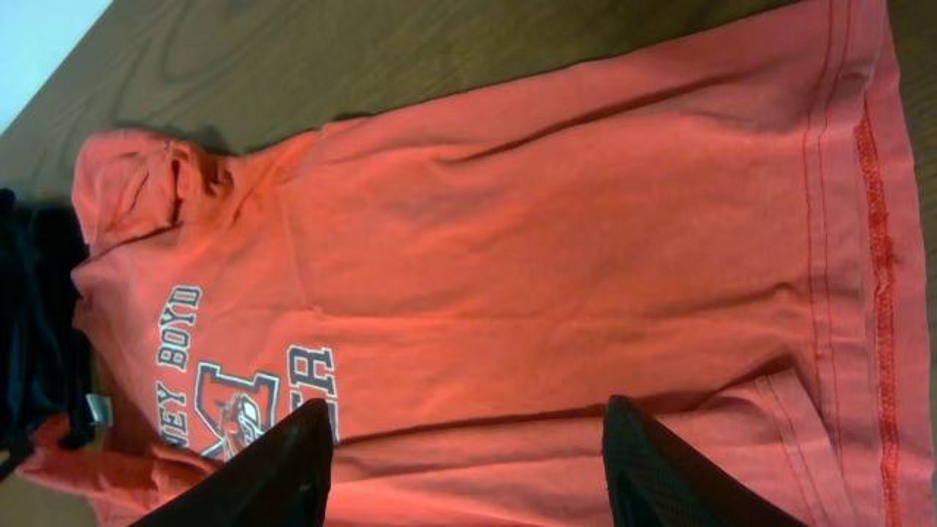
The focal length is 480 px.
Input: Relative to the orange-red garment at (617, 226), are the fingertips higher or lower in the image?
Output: lower
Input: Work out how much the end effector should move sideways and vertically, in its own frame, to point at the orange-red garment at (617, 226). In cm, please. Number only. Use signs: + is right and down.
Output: 8.3, 2.0
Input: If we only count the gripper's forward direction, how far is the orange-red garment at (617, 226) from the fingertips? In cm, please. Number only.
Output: 17.6
